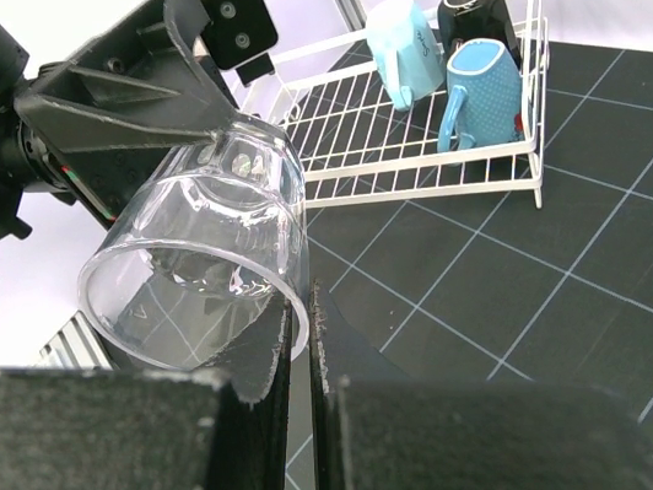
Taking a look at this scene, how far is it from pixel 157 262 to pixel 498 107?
41.1cm

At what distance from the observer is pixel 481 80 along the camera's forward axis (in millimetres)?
458

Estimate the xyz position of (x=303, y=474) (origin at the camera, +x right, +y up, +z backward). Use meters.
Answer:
(-0.022, -0.225, -0.472)

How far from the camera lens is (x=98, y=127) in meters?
0.160

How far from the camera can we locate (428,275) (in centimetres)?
53.3

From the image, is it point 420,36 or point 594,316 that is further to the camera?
point 420,36

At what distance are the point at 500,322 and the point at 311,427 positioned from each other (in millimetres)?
217

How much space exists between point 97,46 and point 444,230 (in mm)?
440

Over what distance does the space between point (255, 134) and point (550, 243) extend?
0.410m

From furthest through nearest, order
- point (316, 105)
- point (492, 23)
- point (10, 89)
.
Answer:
point (316, 105)
point (492, 23)
point (10, 89)

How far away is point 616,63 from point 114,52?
59.8 cm

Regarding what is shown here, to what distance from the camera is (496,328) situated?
46.8 centimetres

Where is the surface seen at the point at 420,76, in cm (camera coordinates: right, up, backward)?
(11.8, 21.2, -60.5)

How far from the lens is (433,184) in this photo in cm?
57.4

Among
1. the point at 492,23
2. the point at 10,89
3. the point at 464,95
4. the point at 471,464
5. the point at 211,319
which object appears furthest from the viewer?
the point at 492,23

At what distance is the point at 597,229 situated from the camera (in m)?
0.477

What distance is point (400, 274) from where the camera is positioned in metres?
0.550

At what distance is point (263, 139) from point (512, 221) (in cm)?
42.1

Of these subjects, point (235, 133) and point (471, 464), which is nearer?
point (471, 464)

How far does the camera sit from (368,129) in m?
0.690

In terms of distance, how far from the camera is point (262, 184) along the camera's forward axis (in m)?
0.152

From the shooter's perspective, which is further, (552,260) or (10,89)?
(552,260)

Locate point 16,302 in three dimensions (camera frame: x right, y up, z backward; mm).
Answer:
(-474, -88, -714)
